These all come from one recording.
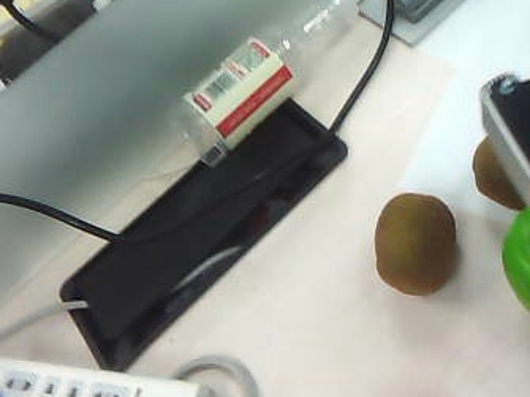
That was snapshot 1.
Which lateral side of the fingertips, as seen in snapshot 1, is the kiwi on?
Right
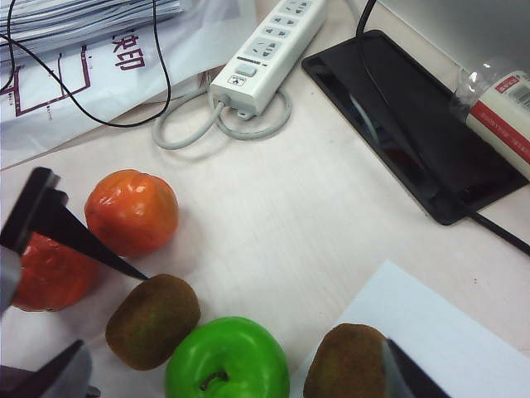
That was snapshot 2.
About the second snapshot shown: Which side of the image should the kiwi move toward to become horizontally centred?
Right
